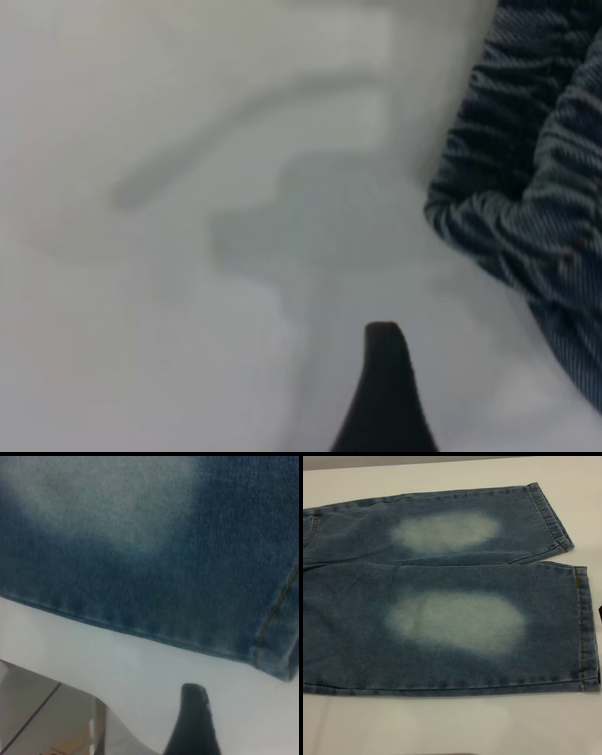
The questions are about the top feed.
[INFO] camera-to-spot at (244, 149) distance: 5.9in
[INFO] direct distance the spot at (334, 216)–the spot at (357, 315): 1.1in
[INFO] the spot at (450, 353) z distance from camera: 6.3in
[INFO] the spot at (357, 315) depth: 6.3in
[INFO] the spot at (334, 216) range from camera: 6.0in
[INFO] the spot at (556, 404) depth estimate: 6.4in
